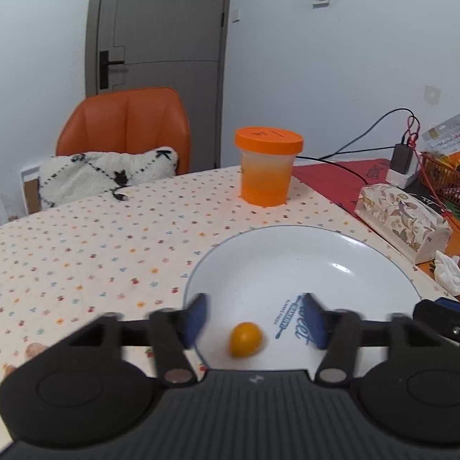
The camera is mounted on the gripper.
Question: Treating the picture as a map oriented with north at the top, which is further south: the orange-lidded jar or the orange fruit near (245,339)?
Answer: The orange fruit

Question: A shout from the camera bounces off each object. Which of the orange-lidded jar or the orange fruit near (245,339) sends its echo back slower?
Answer: The orange-lidded jar

Question: Turn the image upside down: which of the orange-lidded jar or the orange fruit near (245,339) would now appear higher?
Answer: The orange fruit

Question: Towing the orange-lidded jar and the orange fruit near (245,339) away from the lens together, is the orange fruit near (245,339) the trailing one?
Answer: Yes

